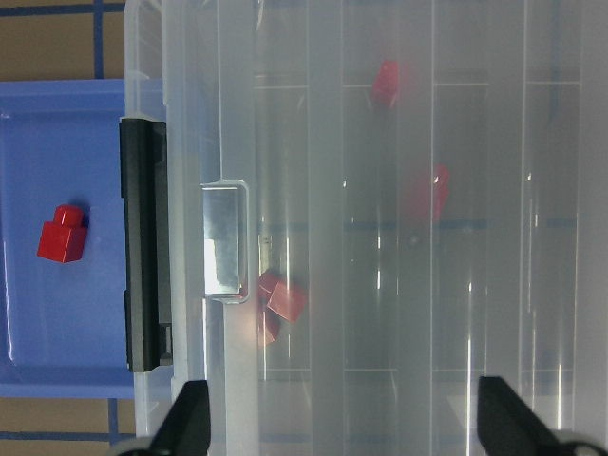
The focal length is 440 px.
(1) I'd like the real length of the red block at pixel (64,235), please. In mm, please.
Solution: I'd guess 59 mm.
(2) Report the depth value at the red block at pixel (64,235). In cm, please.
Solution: It's roughly 45.0 cm from the lens.
